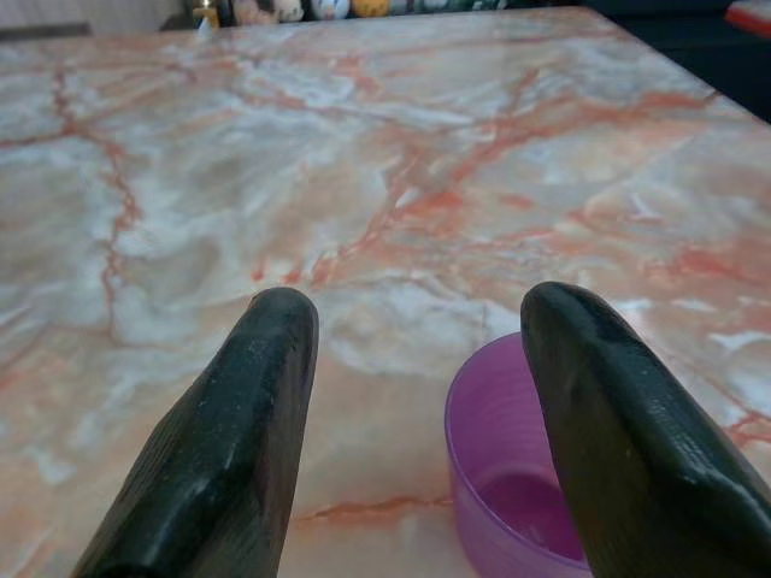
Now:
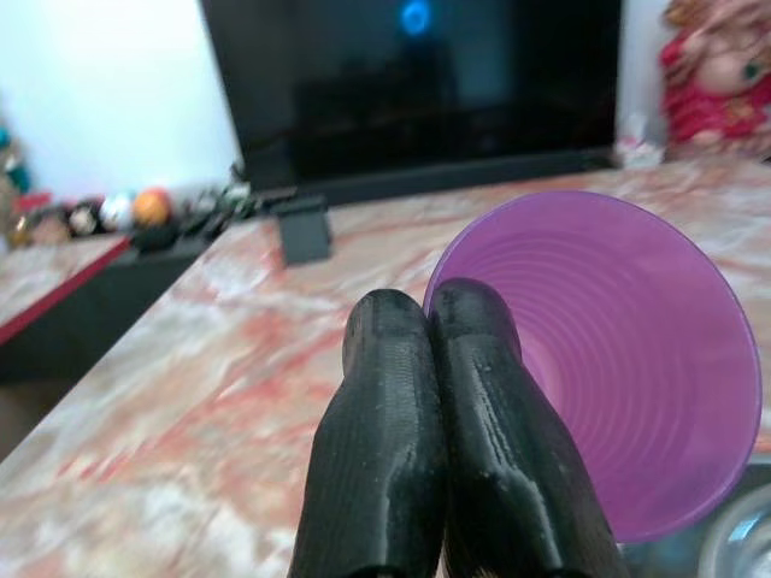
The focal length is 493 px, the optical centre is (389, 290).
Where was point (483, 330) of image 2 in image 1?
on the gripper
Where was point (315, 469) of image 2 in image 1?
on the gripper
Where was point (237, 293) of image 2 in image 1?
[329, 104]
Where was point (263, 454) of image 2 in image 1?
[496, 258]
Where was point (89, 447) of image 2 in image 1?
[272, 253]
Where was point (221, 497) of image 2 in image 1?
[480, 297]
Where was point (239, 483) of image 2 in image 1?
[490, 284]
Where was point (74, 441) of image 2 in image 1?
[245, 248]
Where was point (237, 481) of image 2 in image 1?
[486, 282]
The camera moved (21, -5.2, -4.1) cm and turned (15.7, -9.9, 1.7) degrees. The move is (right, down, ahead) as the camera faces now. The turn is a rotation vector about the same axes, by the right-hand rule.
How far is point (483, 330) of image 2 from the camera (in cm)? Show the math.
In image 1: it moves with the camera, so can't triangulate
Estimated depth ≈ 8.1 cm
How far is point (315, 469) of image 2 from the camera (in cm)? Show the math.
In image 1: it moves with the camera, so can't triangulate
Estimated depth ≈ 6.3 cm
